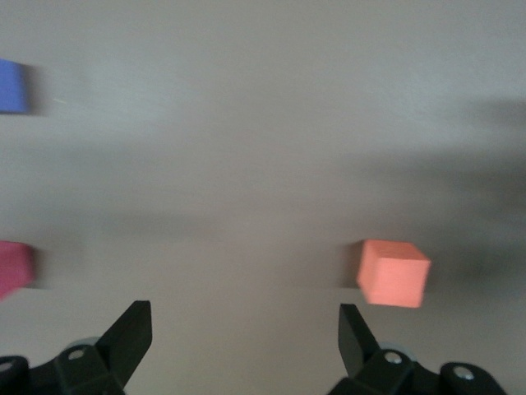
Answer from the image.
Would moving the gripper 10 centimeters in its pointing direction leave it still before the red-pink cube near (15, 254)?
a. No b. Yes
=> b.
The orange block, left or right of the fingertips, and how much?
a. 15.9 centimeters right b. 15.9 centimeters left
=> a.
Horizontal alignment with the red-pink cube near (15, 254) requires moving which way, left or right?
a. left b. right
=> a.
